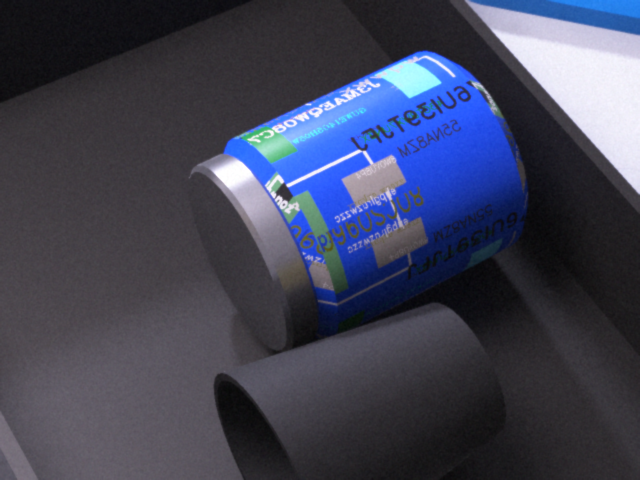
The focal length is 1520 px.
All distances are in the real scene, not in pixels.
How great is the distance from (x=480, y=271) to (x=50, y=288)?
184mm

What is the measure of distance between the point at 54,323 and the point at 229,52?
0.169 m

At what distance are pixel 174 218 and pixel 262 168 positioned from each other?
0.102 m

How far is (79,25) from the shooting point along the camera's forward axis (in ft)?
2.284

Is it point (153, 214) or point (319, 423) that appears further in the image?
point (153, 214)

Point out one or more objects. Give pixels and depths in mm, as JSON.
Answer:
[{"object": "cup", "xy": [365, 403], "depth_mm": 535}]

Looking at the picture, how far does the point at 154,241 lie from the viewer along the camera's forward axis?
0.663 metres

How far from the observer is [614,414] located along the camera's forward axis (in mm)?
620

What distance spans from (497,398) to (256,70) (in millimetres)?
235

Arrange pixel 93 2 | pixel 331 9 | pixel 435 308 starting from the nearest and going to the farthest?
pixel 435 308 < pixel 93 2 < pixel 331 9

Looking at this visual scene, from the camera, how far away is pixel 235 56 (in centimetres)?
72.8

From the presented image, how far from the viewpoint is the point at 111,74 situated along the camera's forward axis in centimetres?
71.8

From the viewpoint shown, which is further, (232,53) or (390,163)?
(232,53)

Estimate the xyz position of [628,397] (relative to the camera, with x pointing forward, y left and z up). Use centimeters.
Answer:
(62.5, -12.6, -6.5)

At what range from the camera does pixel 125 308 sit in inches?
25.28

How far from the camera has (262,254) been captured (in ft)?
1.860

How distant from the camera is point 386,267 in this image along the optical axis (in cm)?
58.4

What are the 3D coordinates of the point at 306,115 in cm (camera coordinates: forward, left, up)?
(59.7, 0.5, 4.9)
